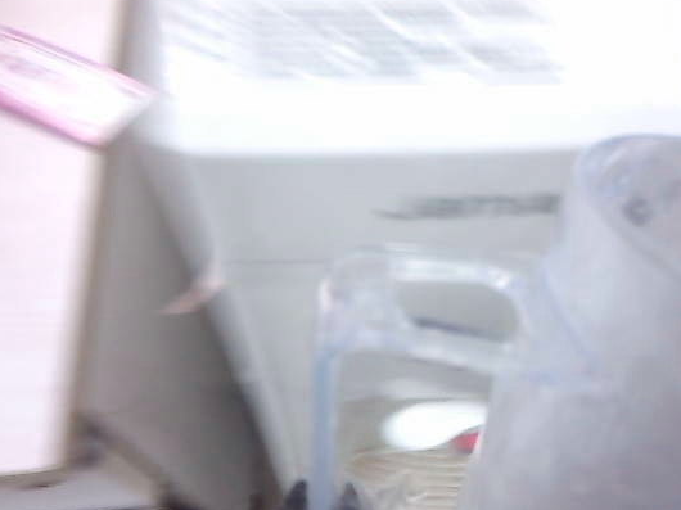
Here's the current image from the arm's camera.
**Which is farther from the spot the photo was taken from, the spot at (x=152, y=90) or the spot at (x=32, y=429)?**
spot at (x=152, y=90)

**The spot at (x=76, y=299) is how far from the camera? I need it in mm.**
344

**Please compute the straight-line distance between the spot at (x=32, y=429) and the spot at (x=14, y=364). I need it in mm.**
39

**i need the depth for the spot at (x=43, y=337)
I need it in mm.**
331

